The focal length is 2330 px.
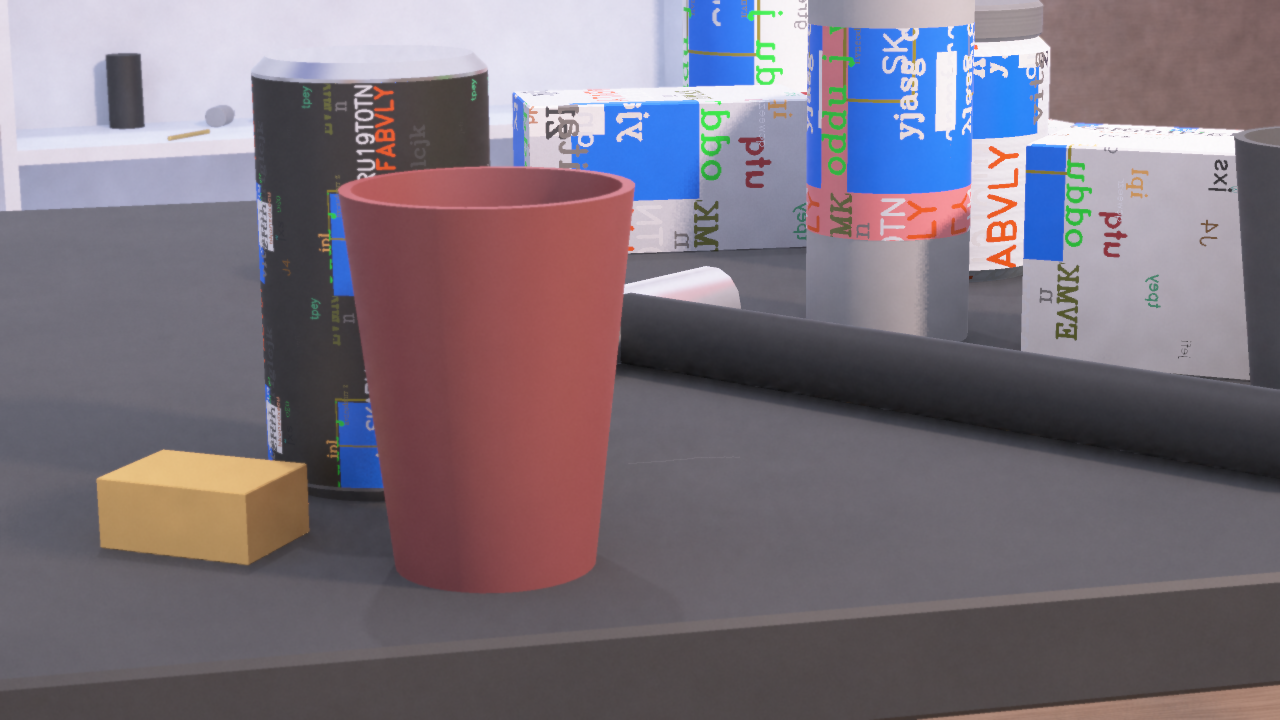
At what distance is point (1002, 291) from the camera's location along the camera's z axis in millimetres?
946

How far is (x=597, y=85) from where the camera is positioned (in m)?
2.657

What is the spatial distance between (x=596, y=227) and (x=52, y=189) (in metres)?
2.003

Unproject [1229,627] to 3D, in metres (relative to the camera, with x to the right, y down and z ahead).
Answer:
(0.146, 0.066, 0.579)

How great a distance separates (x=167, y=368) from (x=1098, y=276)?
326 millimetres

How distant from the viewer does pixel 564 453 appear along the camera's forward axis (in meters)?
0.566

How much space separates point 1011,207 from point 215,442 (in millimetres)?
383

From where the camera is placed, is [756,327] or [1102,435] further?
[756,327]

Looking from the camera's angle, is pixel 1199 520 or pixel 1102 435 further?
pixel 1102 435

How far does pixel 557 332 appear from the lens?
554 millimetres

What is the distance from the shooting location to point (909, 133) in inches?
32.31

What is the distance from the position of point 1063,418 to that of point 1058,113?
13.603 ft

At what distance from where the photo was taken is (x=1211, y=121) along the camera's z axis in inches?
192.23

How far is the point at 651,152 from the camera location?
1029mm

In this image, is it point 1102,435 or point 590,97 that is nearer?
point 1102,435

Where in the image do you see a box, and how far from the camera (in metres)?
(682, 159), 1.032 metres

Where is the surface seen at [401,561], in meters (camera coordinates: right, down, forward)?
(-0.060, 0.050, 0.582)

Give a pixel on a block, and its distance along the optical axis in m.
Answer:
[203,506], 0.595 m

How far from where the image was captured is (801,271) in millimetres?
994
